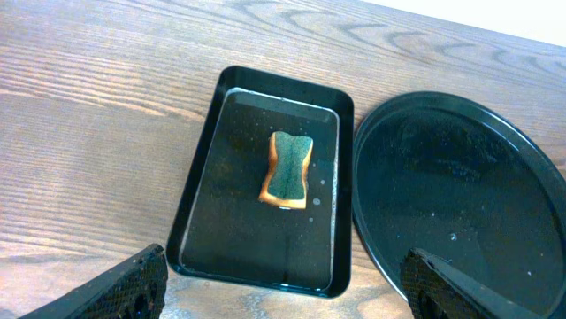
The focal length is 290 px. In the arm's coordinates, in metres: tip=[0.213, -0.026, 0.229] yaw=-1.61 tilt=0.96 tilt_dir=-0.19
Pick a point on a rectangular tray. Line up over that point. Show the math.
Rectangular tray: at (244, 242)
Spot straight below the gripper: (237, 295)
Gap right in the image ≈ 0.004 m
Gap up in the image ≈ 0.055 m
Image right, in the arm's axes = (cos(yaw), sin(yaw)) = (cos(-1.61), sin(-1.61)) = (-0.039, -0.999)
Image up, in the arm's axes = (-sin(yaw), cos(yaw)) = (0.999, -0.039)
Move = gap right * image right + gap up * image up = 0.004 * (-0.039, -0.999) + 0.055 * (0.999, -0.039) = (0.055, -0.006) m
Goal = tip + move = (0.213, -0.026) + (0.055, -0.006) = (0.268, -0.032) m
Distance to move = sqrt(0.055^2 + (-0.006)^2) = 0.055 m
Lined up to begin with (within 0.02 m)? 0.055 >= 0.02, so no
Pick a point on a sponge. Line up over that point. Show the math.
Sponge: at (284, 189)
Spot straight below the gripper: (237, 295)
Gap right in the image ≈ 0.043 m
Gap up in the image ≈ 0.112 m
Image right, in the arm's axes = (cos(yaw), sin(yaw)) = (cos(-1.61), sin(-1.61)) = (-0.039, -0.999)
Image up, in the arm's axes = (-sin(yaw), cos(yaw)) = (0.999, -0.039)
Move = gap right * image right + gap up * image up = 0.043 * (-0.039, -0.999) + 0.112 * (0.999, -0.039) = (0.110, -0.047) m
Goal = tip + move = (0.213, -0.026) + (0.110, -0.047) = (0.323, -0.073) m
Distance to move = sqrt(0.110^2 + (-0.047)^2) = 0.120 m
Lined up to begin with (within 0.02 m)? 0.120 >= 0.02, so no
